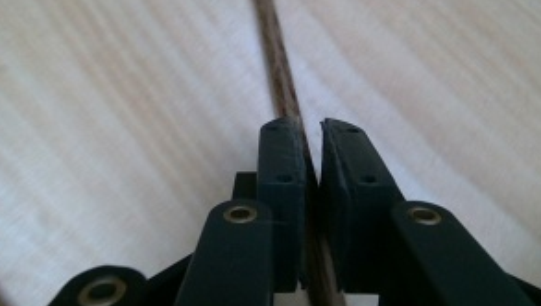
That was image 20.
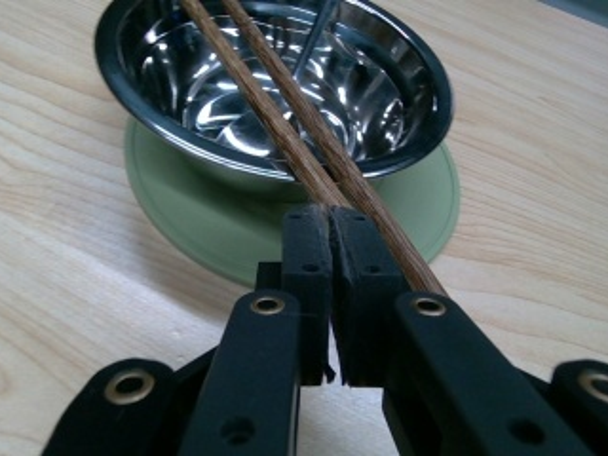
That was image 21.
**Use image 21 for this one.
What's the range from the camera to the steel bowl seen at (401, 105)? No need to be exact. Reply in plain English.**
It's about 18cm away.

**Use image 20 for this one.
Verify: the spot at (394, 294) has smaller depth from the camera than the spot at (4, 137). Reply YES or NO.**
YES.

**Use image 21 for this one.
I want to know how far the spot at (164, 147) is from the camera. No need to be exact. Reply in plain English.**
I'd say 18cm.

